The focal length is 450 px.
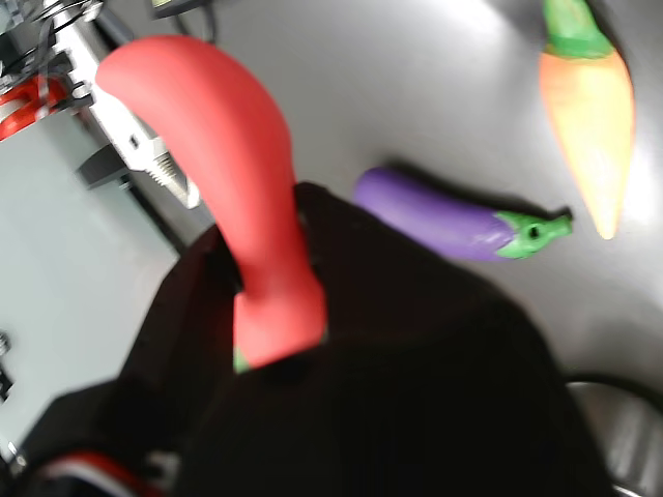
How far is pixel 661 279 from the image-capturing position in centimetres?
21.1

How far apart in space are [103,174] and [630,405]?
0.632 metres

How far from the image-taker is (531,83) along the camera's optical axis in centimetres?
21.3

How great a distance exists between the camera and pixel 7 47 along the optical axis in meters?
0.577

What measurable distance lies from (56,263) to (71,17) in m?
0.322

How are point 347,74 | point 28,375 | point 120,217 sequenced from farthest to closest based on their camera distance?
1. point 120,217
2. point 28,375
3. point 347,74

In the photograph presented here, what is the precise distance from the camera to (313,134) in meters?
0.335

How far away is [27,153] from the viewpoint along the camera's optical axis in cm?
49.7

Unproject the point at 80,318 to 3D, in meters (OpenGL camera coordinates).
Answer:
(-0.291, -0.081, -0.471)

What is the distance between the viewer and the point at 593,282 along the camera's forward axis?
248 mm

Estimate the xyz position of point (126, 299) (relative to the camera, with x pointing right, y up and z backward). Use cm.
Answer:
(-24.4, -6.1, -51.8)

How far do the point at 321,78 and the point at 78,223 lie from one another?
393 millimetres

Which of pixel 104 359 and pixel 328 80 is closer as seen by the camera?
pixel 328 80

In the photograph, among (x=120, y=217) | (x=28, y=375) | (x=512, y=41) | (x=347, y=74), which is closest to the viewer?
(x=512, y=41)

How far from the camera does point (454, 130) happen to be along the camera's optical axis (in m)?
0.262

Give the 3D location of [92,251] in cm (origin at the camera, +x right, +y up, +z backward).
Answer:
(-29.3, 0.1, -51.5)

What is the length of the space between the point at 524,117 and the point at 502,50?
4.2 centimetres

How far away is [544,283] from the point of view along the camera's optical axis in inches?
10.76

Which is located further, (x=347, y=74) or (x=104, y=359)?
(x=104, y=359)

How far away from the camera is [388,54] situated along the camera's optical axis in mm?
260

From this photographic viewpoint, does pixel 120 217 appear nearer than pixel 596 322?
No

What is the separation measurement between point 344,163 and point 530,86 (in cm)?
15.7

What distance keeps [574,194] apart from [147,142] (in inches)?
15.88
